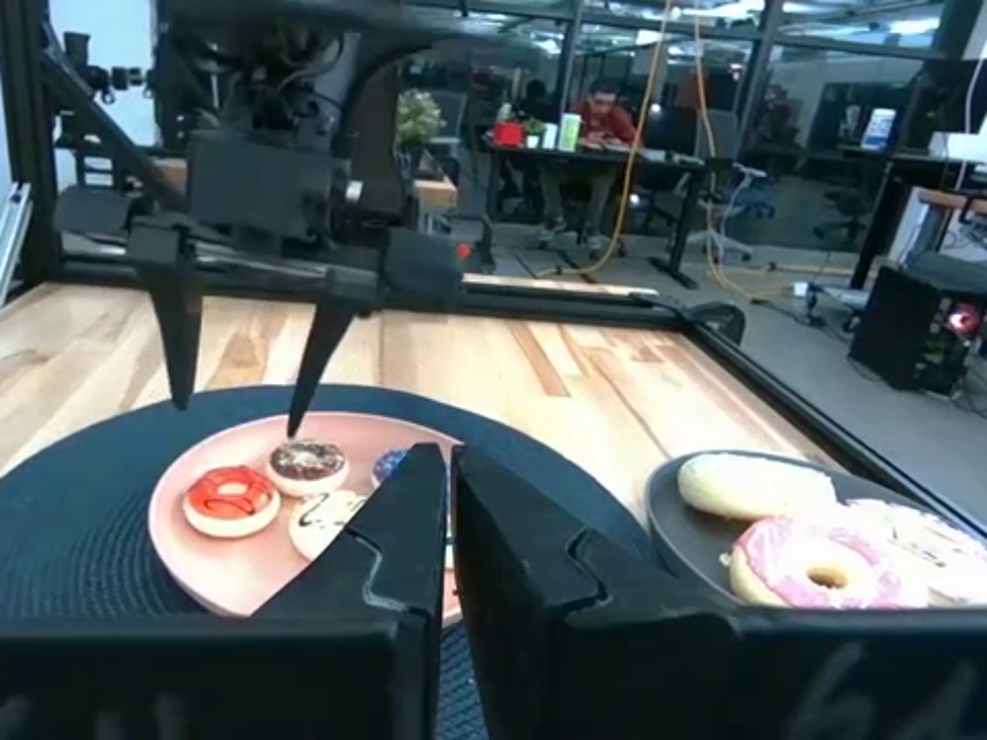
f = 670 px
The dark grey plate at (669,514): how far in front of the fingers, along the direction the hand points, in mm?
About 249 millimetres
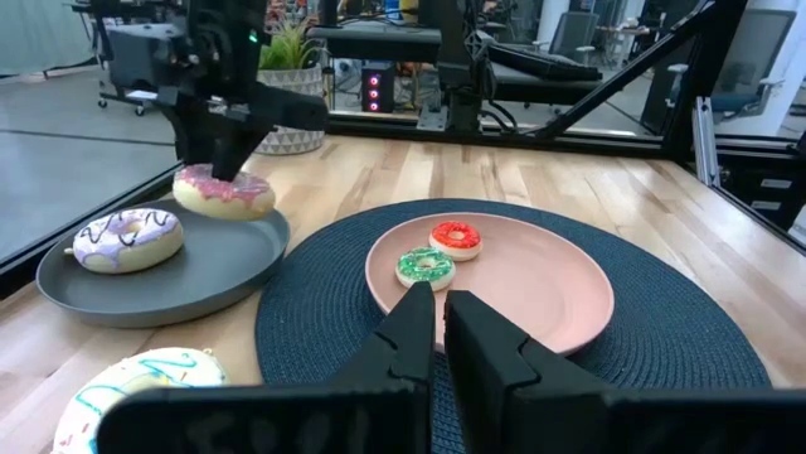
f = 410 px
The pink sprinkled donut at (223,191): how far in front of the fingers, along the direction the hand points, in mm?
About 242 millimetres
